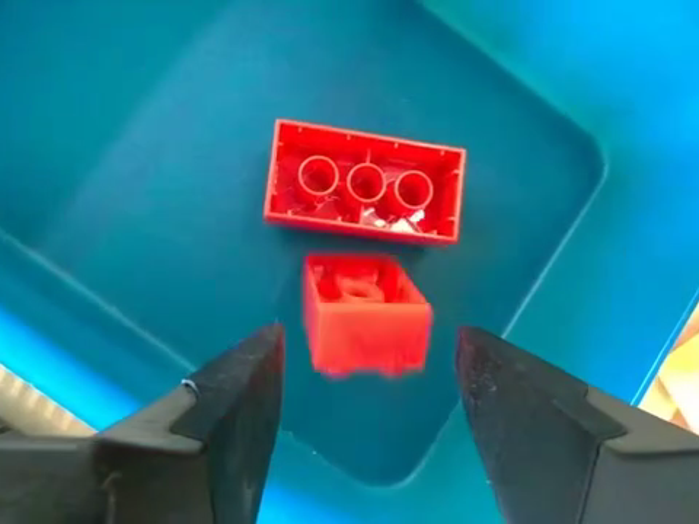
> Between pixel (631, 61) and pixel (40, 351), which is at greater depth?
pixel (631, 61)
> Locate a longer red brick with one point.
(366, 184)
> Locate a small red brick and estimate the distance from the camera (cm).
(366, 315), 12.7 centimeters
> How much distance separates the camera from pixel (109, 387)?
roughly 10.9 centimeters
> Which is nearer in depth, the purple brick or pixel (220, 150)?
I can't find the purple brick in this picture.
